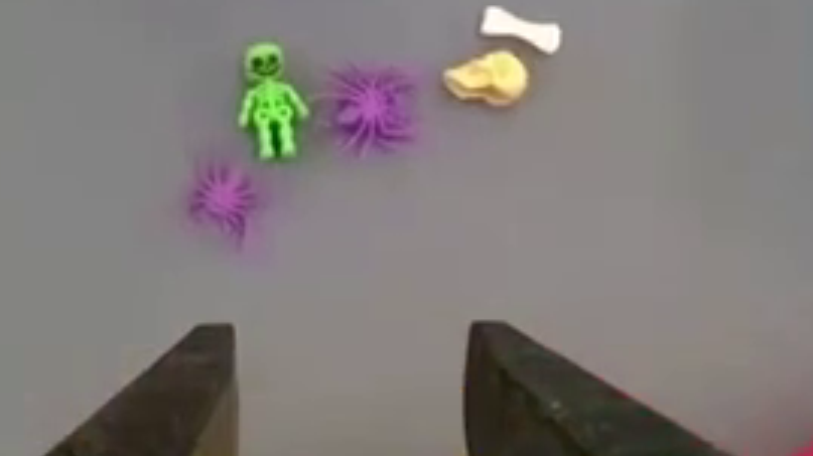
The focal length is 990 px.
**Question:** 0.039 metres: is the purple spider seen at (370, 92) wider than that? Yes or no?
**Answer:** no

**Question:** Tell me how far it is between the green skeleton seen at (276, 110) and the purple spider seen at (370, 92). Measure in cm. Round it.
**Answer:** approximately 3 centimetres

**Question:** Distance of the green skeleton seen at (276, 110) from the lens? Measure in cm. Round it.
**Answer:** approximately 29 centimetres

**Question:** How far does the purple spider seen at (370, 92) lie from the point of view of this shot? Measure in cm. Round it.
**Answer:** approximately 30 centimetres

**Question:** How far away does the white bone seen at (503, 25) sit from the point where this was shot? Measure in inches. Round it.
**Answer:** approximately 12 inches

